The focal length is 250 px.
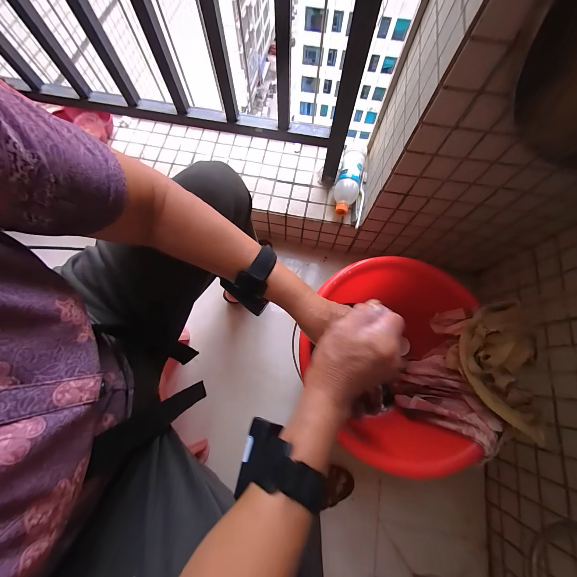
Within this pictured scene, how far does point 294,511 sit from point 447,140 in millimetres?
508

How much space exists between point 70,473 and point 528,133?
588 millimetres

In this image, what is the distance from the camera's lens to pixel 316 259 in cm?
77.4

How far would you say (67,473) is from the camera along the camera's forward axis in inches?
6.77

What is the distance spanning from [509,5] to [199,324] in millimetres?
765

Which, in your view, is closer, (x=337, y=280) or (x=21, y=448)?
(x=21, y=448)

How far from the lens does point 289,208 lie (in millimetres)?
668

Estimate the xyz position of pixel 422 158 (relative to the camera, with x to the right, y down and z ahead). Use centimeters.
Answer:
(23.0, -22.4, 42.2)

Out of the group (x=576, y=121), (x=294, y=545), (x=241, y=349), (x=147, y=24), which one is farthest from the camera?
(x=241, y=349)

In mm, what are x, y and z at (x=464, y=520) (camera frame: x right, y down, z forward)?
(414, 547, 578)

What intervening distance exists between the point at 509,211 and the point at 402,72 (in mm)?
358

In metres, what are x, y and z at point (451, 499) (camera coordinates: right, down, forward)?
(0.394, 0.509, 0.591)

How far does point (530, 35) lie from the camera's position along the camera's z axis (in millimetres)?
246

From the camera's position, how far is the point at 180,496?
10.77 inches

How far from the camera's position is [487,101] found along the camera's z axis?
32.8 cm

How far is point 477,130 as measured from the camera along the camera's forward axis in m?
0.364

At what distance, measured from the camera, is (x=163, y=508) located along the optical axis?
262 millimetres

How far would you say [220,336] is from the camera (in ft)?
2.289

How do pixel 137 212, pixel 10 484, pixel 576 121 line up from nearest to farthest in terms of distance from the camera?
pixel 10 484 < pixel 137 212 < pixel 576 121

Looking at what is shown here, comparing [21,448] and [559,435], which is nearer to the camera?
[21,448]

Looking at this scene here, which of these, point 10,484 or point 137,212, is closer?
point 10,484

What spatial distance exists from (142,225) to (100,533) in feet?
0.981

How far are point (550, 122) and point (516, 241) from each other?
1.231 ft
